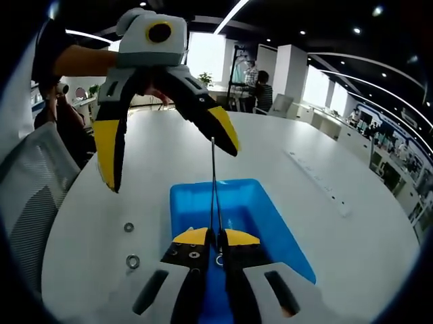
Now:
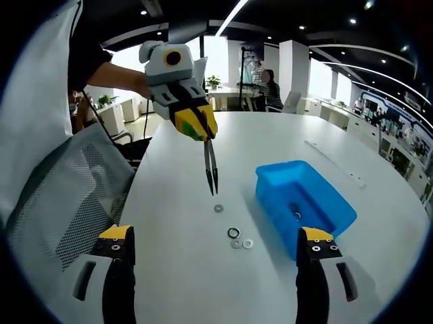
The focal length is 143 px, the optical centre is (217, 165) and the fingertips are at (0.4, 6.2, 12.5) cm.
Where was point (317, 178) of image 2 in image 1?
[267, 206]
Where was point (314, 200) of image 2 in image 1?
[261, 235]
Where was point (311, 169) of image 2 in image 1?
[262, 193]
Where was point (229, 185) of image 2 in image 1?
[152, 200]
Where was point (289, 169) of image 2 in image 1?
[230, 190]
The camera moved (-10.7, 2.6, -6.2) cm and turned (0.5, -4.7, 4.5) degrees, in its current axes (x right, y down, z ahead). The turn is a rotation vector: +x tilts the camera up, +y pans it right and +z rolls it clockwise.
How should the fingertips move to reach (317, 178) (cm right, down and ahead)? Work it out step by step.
Same point in image 1: (267, 206)
Lens distortion: too large to triangulate
Depth by eye ~ 22.3 cm
Right of the camera ~ 19.0 cm
Down from the camera ~ 2.6 cm
Offset = (right, down, depth) - fingertips = (19.0, 2.6, 22.3) - (0.4, 6.2, 12.5) = (18.6, -3.6, 9.8) cm
Between the fingers? no
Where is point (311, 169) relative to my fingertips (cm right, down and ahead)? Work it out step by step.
Same point in image 1: (262, 193)
Lens distortion: too large to triangulate
Depth by eye ~ 23.9 cm
Right of the camera ~ 18.6 cm
Down from the camera ~ 0.9 cm
Offset = (right, down, depth) - fingertips = (18.6, 0.9, 23.9) - (0.4, 6.2, 12.5) = (18.2, -5.3, 11.4) cm
Between the fingers? no
